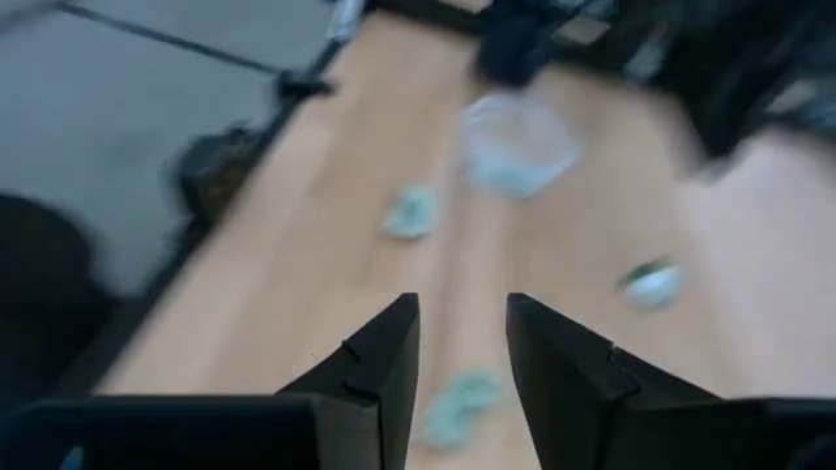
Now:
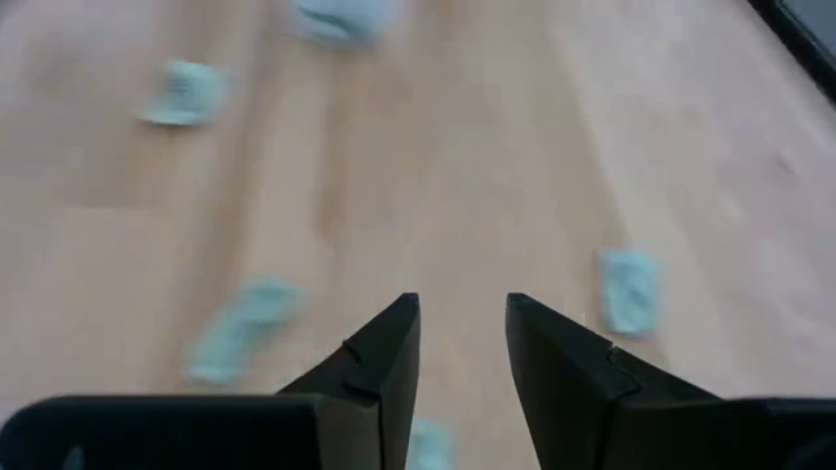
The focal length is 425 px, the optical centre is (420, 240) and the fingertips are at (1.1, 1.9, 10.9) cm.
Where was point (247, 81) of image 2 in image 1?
[452, 206]
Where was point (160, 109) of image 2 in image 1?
[394, 222]
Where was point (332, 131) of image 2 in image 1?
[510, 248]
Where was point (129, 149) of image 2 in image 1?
[373, 252]
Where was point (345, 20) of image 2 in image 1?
[515, 174]
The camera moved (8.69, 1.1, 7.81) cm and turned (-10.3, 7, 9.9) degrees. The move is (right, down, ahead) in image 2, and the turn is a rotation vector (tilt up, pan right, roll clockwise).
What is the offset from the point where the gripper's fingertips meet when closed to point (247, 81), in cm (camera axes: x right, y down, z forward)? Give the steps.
Same point in image 1: (452, 206)
Lens distortion: small
With the camera's turn undone = (452, 206) rotated by (10.3, -7, -9.9) degrees = (387, 127)
Parallax in x = 387 − 247 = 140 px
Pixels from centre = 387 − 420 = -33 px
Depth = (focal length × move right − pixels from centre × move ahead) ÷ parallax = (425 × 8.69 − (-33) × 7.81) ÷ 140 = (3693.25 − (-257.73)) ÷ 140 = 3950.98 ÷ 140 = 28.2 cm
Right of the camera = (x − centre x) × depth ÷ focal length = (247 − 420) × 28.2 ÷ 425 = -11.5 cm
Down from the camera = (y − centre y) × depth ÷ focal length = (81 − 240) × 28.2 ÷ 425 = -10.6 cm
From the fingertips = (right, down, depth) − fingertips = (-11.5, -10.6, 28.2) − (1.1, 1.9, 10.9) = (-12.6, -12.5, 17.3) cm
Is that point where the fingertips would close? no
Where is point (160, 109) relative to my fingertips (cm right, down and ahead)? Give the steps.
Same point in image 1: (394, 222)
Lens distortion: small
With the camera's turn undone = (394, 222) rotated by (10.3, -7, -9.9) degrees = (330, 153)
Parallax in x = 330 − 160 = 170 px
Pixels from centre = 330 − 420 = -90 px
Depth = (focal length × move right − pixels from centre × move ahead) ÷ parallax = (425 × 8.69 − (-90) × 7.81) ÷ 170 = (3693.25 − (-702.9)) ÷ 170 = 4396.15 ÷ 170 = 25.9 cm
Right of the camera ≈ -16.1 cm
Down from the camera ≈ -8.1 cm
From the fingertips = (right, down, depth) − fingertips = (-16.1, -8.1, 25.9) − (1.1, 1.9, 10.9) = (-17.2, -10.0, 15.0) cm
Is that point where the fingertips would close? no
